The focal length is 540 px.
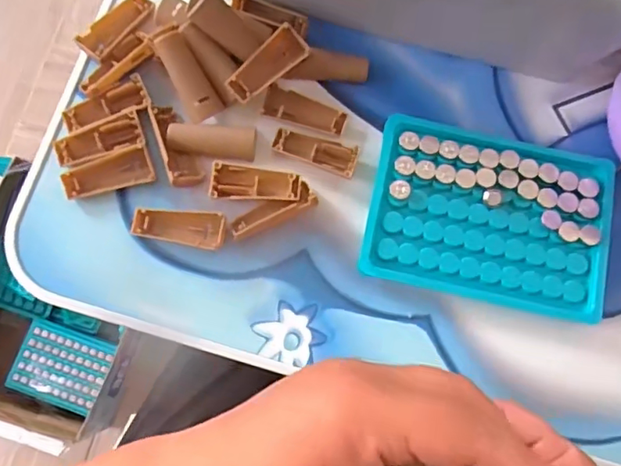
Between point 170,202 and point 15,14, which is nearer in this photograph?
point 170,202

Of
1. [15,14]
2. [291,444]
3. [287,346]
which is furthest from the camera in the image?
[15,14]

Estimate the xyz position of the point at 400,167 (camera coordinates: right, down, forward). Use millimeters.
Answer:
(51, -37, 302)

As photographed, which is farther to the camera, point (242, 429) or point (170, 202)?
point (170, 202)

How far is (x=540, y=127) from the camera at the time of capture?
1.076 feet

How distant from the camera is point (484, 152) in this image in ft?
1.002

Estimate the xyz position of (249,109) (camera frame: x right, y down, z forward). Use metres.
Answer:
(-0.036, -0.073, 0.317)

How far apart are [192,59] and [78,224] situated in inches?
4.47

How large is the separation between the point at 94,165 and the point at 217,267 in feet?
0.297

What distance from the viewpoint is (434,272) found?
0.296m

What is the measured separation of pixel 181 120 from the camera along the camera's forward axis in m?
0.320

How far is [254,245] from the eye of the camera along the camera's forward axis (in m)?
0.305

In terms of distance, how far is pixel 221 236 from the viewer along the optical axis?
298 millimetres

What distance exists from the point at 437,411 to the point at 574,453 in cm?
10.4

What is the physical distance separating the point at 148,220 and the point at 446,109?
0.189 m

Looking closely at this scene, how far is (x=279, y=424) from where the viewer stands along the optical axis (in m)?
0.190

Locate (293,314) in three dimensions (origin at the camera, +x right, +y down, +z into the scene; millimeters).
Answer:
(-9, 45, 297)

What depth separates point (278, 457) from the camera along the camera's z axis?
179 mm

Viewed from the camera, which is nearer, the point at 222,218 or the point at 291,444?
the point at 291,444

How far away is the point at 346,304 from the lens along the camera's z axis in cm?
29.8

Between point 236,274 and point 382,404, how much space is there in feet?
0.470

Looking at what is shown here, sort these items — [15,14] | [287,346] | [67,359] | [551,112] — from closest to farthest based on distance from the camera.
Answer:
[287,346] → [551,112] → [67,359] → [15,14]

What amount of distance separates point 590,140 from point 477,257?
104mm
